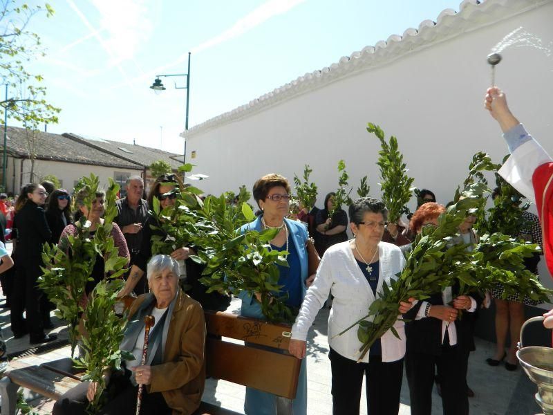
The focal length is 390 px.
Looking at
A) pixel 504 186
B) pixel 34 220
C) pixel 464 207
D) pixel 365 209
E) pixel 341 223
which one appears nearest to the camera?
pixel 464 207

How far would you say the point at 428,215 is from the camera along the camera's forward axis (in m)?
2.87

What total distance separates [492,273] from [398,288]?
47 cm

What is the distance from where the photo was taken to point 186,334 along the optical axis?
8.39ft

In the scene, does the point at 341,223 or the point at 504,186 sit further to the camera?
the point at 341,223

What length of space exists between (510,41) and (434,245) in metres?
1.01

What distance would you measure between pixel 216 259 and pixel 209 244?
0.15 m

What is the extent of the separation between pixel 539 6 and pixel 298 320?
5.03 metres

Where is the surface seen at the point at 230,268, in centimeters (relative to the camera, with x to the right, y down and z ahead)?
(-28, 37, 240)

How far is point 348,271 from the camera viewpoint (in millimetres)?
2422

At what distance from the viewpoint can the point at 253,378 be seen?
2.55 m

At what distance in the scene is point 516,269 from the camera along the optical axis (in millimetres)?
2057

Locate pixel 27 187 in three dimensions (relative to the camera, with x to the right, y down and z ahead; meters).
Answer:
(-3.14, -0.25, 4.98)

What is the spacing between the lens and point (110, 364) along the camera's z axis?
2.35 meters

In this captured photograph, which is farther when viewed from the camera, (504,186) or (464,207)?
(504,186)

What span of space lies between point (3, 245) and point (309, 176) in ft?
21.6

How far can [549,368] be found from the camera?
5.05ft

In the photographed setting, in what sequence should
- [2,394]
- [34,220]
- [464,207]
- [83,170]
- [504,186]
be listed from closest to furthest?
[464,207] < [2,394] < [504,186] < [34,220] < [83,170]

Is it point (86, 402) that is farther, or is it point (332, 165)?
point (332, 165)

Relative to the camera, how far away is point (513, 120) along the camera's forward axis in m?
1.68

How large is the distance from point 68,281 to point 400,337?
2.10 meters

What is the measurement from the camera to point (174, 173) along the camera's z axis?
9.29 ft

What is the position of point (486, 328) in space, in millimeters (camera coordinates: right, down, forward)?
(2824, 1618, 5297)
